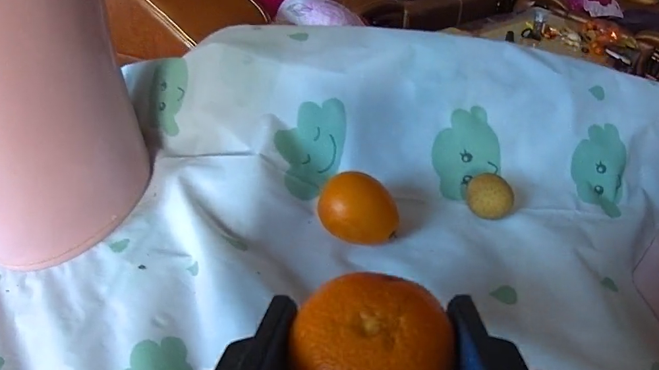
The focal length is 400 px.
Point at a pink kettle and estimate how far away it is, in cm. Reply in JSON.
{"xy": [84, 165], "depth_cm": 17.3}
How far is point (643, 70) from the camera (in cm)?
254.7
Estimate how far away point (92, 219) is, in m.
0.184
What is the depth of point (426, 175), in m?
0.240
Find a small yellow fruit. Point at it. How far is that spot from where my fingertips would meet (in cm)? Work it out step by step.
Where the fingertips would meet: at (369, 309), depth ≈ 13.1 cm
Small yellow fruit: at (489, 197), depth ≈ 21.0 cm
Forward = object depth - fingertip depth = 21.0 - 13.1 = 7.9 cm
Right of the fingertips ≈ 6.5 cm
Down from the fingertips ≈ -3.8 cm
Distance = √(forward² + right² + down²) = √(7.9² + 6.5² + (-3.8)²) = 10.9 cm
